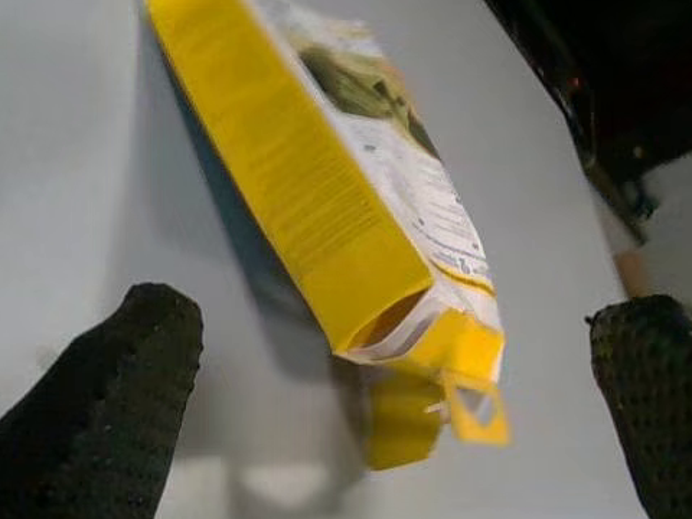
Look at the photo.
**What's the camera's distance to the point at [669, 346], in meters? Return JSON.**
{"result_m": 0.080}

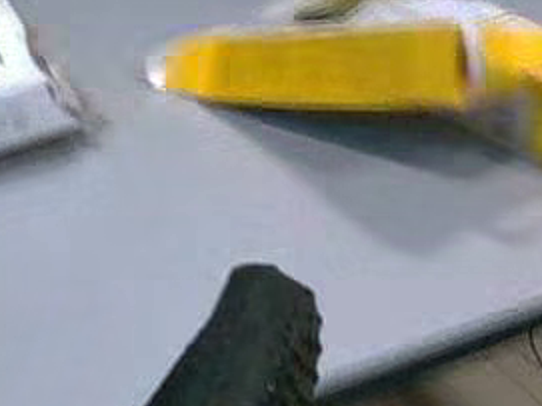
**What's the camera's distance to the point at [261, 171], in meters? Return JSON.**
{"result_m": 0.350}

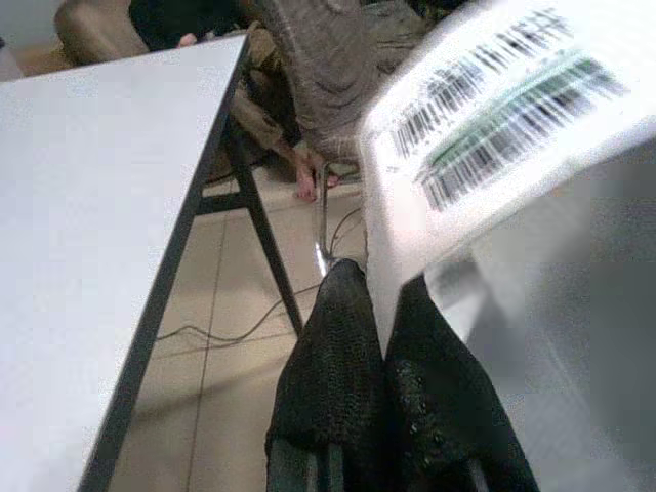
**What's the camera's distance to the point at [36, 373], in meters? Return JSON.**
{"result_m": 0.210}

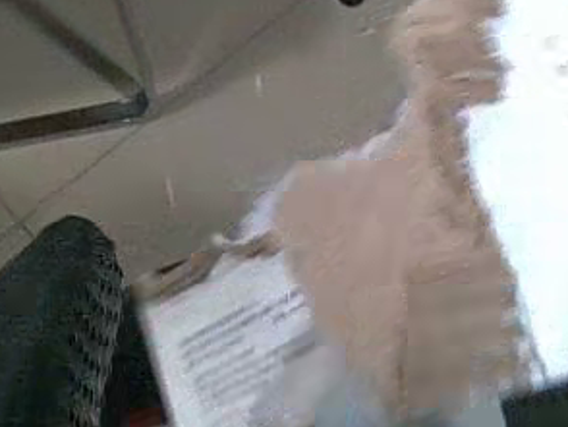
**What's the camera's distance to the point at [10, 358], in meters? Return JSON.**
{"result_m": 0.069}

